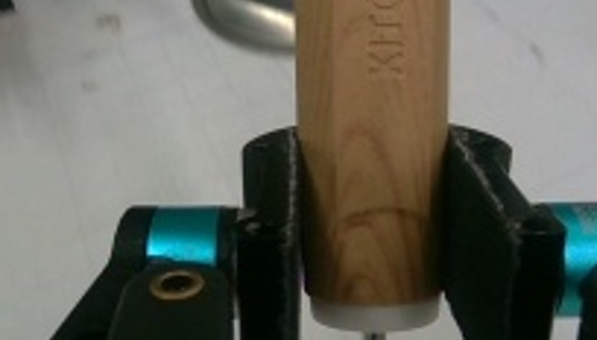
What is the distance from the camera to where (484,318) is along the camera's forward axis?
3.18 inches

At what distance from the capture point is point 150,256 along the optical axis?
7.6 centimetres

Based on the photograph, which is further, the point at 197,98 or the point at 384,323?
the point at 197,98

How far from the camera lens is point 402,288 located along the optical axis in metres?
0.095

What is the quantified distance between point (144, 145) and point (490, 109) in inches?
7.02

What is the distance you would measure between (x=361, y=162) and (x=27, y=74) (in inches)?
12.96

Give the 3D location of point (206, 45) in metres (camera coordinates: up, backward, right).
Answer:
(0.073, -0.374, -0.054)

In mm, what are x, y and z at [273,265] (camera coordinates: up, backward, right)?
(-11, -75, -3)

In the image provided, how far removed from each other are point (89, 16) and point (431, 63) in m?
0.352

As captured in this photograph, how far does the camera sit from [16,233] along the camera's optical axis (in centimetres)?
30.1

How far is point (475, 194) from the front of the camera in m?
0.084

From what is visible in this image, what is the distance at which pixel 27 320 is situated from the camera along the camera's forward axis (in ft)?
0.896

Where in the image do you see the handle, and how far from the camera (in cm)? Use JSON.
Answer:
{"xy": [373, 27], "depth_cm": 9.2}

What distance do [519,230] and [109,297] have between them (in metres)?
0.047

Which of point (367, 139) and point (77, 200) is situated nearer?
point (367, 139)

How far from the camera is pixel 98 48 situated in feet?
1.245

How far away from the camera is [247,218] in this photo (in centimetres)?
8.0

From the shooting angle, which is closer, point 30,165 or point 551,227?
point 551,227
